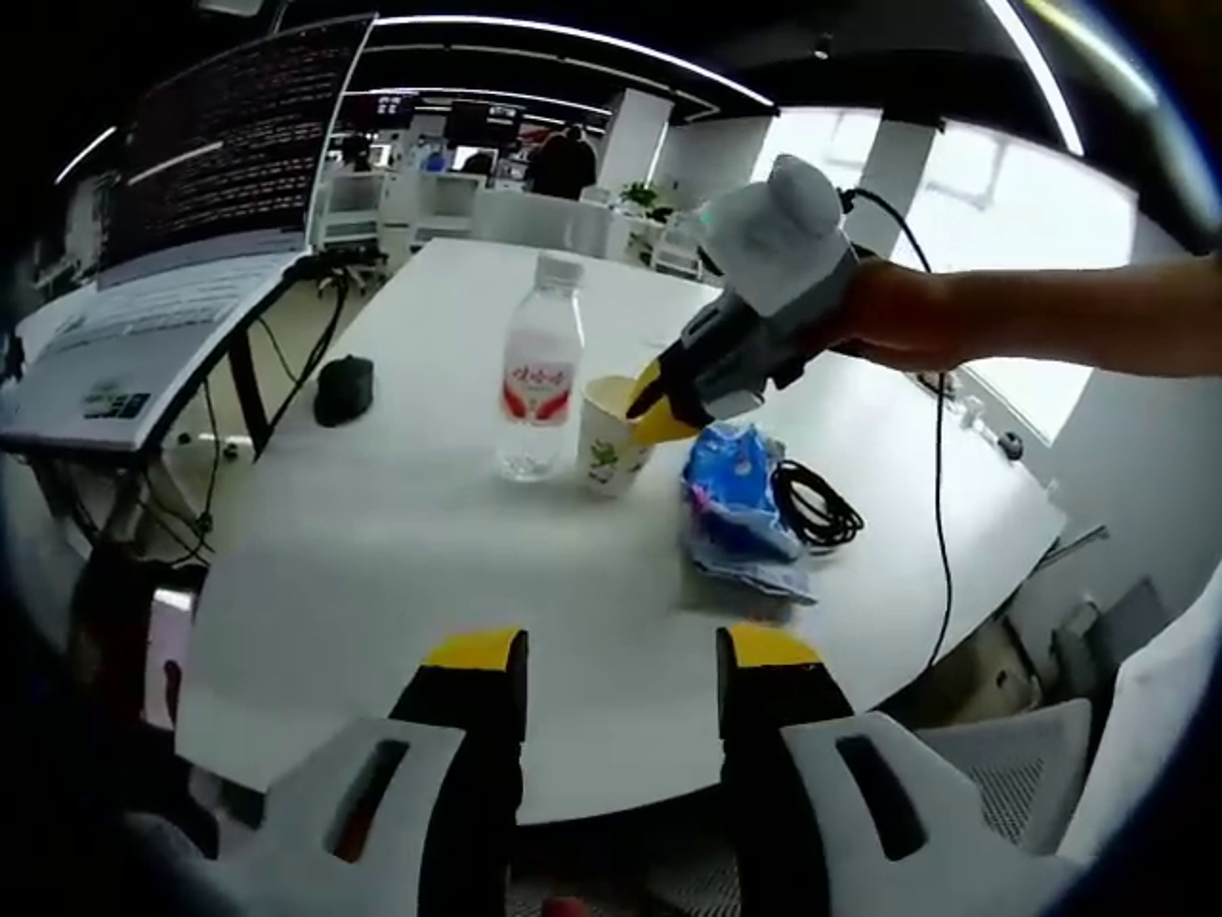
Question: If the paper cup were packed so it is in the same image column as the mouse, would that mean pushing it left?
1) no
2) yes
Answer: 2)

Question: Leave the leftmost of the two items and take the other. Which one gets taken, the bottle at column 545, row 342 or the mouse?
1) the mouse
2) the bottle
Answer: 2)

